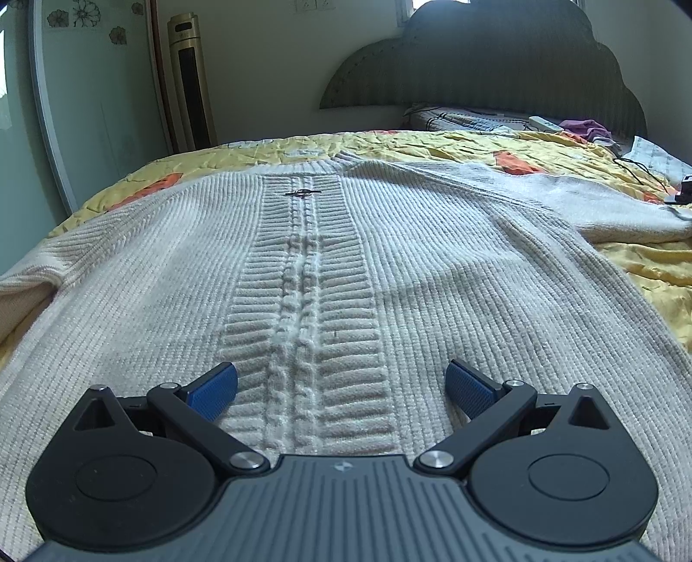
Operator: Which one is more distant from the lens: pixel x=248, y=174 or the tower fan at x=190, y=82?
Robot: the tower fan at x=190, y=82
Operator: Work out which of the dark headboard at x=498, y=61 and pixel x=346, y=353 is closer to the camera.
Robot: pixel x=346, y=353
Operator: Find the distance between pixel x=265, y=83 and the camera. Report lengths in centimeters.
Robot: 120.4 cm
Operator: Judging from the image, how far is the tower fan at x=190, y=82 from the dark headboard at x=498, y=61 in centimeters?
Robot: 138.8 cm
Operator: Guess how far pixel x=256, y=430 is from the lens. Report lengths in centimeters.
Robot: 12.2 cm
Operator: How far away from the viewer does pixel x=431, y=47 sit in centimeters?
Robot: 112.5 cm
